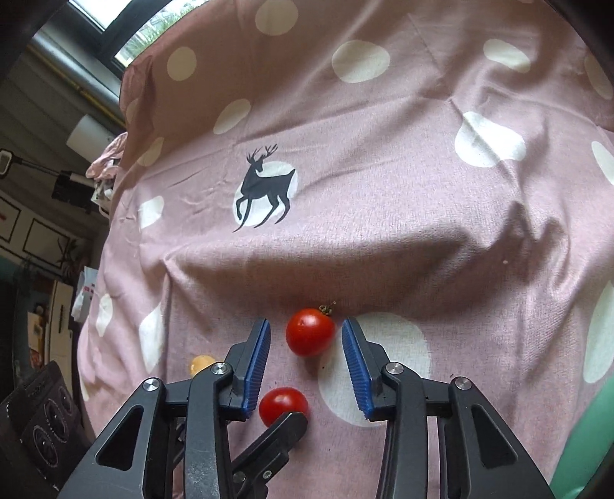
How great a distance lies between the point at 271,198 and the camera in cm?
19.8

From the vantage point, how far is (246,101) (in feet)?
0.91

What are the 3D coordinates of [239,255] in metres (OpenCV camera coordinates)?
(-0.043, -0.006, 0.149)

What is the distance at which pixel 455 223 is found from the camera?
3.95 inches

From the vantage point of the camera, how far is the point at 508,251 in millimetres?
88

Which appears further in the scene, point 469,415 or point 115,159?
point 115,159

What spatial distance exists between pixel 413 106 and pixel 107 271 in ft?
1.50

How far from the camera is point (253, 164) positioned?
0.730ft

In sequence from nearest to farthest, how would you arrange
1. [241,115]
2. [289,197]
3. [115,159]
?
1. [289,197]
2. [241,115]
3. [115,159]

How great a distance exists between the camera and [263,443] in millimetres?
85

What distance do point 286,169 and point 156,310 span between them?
18.2cm

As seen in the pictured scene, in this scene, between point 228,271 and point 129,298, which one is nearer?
point 228,271

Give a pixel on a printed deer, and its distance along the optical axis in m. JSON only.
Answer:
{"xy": [264, 189], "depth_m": 0.205}

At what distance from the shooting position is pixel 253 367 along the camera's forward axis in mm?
83

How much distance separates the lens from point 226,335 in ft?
0.55

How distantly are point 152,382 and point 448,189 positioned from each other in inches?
6.89

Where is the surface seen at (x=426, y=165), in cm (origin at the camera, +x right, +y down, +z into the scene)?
(8.7, -7.1, 14.4)

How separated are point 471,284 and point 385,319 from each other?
0.05m
